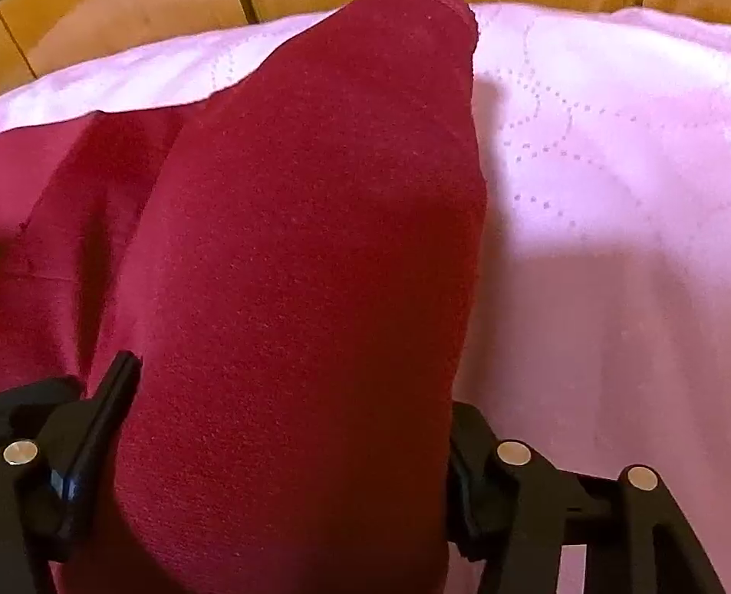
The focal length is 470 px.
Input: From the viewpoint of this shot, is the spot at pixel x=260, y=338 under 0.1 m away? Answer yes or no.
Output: yes
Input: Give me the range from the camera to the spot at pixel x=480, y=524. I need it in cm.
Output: 7.3 cm
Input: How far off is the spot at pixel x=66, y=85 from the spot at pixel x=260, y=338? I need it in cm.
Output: 44.3 cm
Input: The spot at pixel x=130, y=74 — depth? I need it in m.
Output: 0.340 m
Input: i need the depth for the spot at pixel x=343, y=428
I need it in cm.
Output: 8.2 cm
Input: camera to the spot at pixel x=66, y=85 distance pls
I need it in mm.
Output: 364 mm
